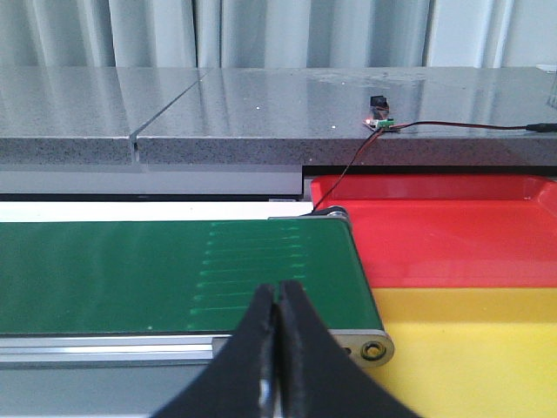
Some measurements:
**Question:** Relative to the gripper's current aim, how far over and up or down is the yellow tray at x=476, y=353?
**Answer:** Right by 15.4 centimetres, then down by 16.2 centimetres.

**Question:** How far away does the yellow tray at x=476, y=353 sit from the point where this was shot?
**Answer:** 34.0 centimetres.

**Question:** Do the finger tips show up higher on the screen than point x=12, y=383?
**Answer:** Yes.

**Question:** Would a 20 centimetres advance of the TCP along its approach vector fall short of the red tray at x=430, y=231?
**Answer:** Yes.

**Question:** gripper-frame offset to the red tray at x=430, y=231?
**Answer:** Right by 18.1 centimetres, then down by 14.8 centimetres, then forward by 37.7 centimetres.

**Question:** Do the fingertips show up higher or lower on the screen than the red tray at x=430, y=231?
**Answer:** Lower.

